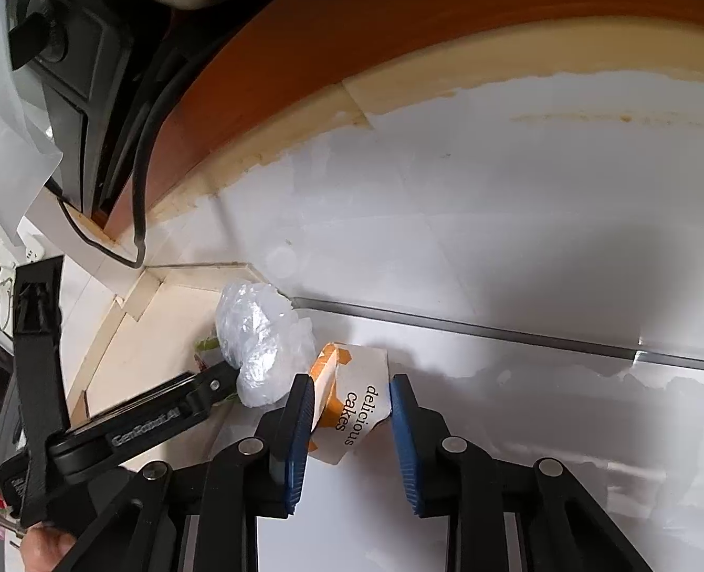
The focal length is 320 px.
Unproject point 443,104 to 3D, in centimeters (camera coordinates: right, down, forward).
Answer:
(2.6, -5.2, 8.0)

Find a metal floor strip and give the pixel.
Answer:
(492, 332)

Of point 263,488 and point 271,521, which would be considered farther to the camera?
point 271,521

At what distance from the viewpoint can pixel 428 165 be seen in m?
0.102

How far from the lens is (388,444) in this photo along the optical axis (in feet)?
0.483

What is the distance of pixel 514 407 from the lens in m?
0.124

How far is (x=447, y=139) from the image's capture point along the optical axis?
0.090 meters

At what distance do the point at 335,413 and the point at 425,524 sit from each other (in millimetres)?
67

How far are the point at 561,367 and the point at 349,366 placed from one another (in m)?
0.099

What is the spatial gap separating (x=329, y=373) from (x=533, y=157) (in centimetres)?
11.3

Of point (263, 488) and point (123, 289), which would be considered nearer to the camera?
point (263, 488)

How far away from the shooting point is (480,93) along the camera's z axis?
2.82 inches

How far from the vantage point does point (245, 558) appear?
4.0 centimetres

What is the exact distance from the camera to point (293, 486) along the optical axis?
0.217 ft

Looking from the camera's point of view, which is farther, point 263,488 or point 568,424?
point 568,424

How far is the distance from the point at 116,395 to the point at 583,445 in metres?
0.571

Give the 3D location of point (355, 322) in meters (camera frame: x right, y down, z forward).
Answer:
(0.002, 0.024, 0.208)

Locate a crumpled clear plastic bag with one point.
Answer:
(261,345)

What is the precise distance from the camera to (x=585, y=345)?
12.2cm
